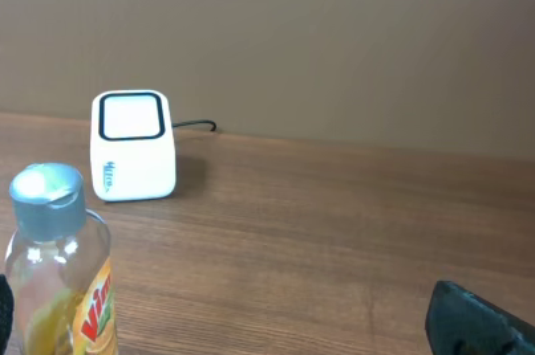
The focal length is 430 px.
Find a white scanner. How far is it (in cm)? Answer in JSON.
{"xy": [134, 159], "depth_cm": 45.3}
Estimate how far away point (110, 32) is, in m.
0.610
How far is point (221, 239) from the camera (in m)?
0.417
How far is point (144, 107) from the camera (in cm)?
50.6
